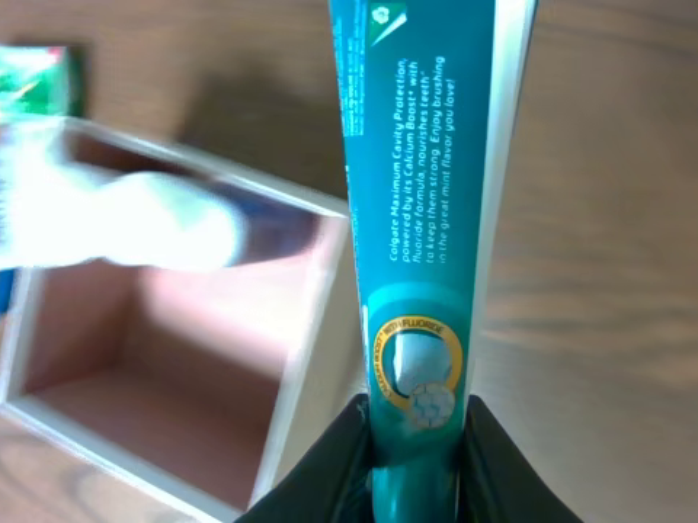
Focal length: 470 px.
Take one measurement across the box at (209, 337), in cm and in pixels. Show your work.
True size ≈ 21.6 cm
Endpoints: (19, 284), (354, 378)
Size in the image = √((354 − 19)² + (378 − 284)²) = 348 px
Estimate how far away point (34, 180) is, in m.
0.229
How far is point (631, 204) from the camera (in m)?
0.284
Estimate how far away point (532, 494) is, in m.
0.057
